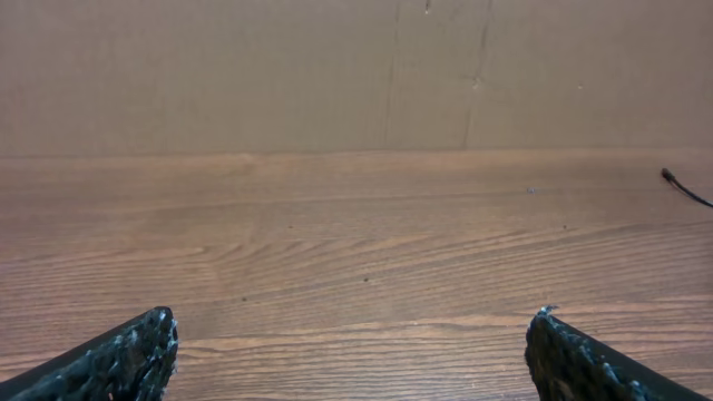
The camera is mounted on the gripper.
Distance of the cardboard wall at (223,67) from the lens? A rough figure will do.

54 centimeters.

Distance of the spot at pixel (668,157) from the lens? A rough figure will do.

65 centimeters.

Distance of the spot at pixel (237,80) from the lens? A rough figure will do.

55 centimeters.

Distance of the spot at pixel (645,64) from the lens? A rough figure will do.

63 centimeters.

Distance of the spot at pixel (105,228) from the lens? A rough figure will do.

41 centimeters.

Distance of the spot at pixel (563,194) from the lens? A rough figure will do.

52 centimeters.

